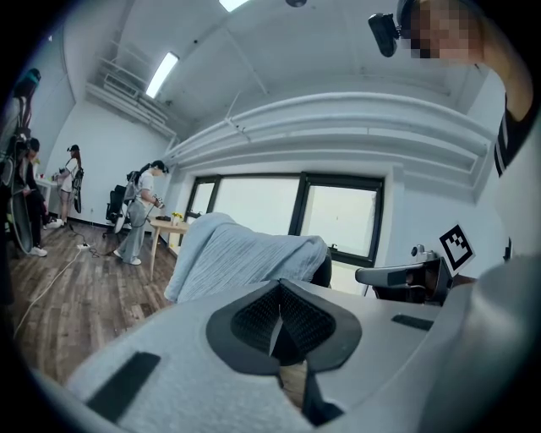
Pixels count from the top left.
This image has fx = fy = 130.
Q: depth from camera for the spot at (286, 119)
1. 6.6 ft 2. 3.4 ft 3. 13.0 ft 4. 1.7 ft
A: 2. 3.4 ft
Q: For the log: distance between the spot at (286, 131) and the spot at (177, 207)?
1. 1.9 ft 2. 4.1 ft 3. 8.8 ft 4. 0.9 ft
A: 3. 8.8 ft
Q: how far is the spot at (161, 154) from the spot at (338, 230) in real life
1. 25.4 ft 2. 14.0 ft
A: 2. 14.0 ft
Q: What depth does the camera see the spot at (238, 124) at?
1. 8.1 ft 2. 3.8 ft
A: 2. 3.8 ft
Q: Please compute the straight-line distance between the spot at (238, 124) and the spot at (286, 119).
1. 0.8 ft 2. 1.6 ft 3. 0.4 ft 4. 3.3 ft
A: 2. 1.6 ft
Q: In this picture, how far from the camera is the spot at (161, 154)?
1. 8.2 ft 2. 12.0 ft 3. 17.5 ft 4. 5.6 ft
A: 1. 8.2 ft
